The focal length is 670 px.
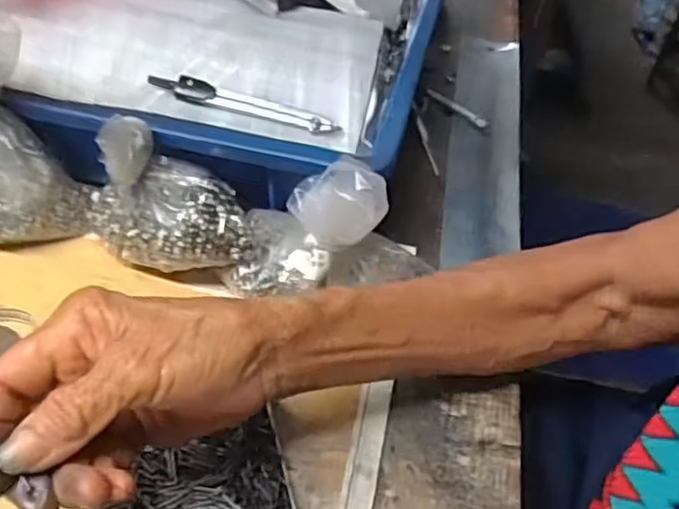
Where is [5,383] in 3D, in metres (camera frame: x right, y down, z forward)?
(-0.125, 0.048, 0.251)

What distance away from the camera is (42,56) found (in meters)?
0.416

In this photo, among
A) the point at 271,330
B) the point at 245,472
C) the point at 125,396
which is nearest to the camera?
the point at 125,396

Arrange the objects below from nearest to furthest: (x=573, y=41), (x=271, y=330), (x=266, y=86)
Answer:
(x=271, y=330) → (x=266, y=86) → (x=573, y=41)

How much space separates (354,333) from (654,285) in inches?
5.92

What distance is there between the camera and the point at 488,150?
50.2 centimetres

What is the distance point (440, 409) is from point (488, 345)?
0.055 metres

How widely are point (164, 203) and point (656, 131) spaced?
1.572 metres

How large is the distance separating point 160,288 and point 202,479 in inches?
5.22

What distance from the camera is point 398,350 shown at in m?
0.310

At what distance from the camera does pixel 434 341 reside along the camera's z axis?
318mm

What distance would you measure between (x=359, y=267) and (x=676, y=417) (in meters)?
0.168

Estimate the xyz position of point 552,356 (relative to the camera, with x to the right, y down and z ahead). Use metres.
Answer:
(0.113, 0.054, 0.355)

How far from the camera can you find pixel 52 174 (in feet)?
1.355

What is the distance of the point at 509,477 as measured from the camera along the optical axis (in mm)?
343

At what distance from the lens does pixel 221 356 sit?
254 millimetres

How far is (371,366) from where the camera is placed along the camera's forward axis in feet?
1.008

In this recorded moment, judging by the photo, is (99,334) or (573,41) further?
(573,41)

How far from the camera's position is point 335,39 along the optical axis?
41.5 centimetres

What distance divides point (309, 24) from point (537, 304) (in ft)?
0.737

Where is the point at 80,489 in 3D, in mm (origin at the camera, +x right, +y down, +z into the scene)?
(-92, 83, 238)

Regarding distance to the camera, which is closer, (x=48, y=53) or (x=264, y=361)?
(x=264, y=361)

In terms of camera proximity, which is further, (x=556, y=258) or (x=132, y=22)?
(x=132, y=22)
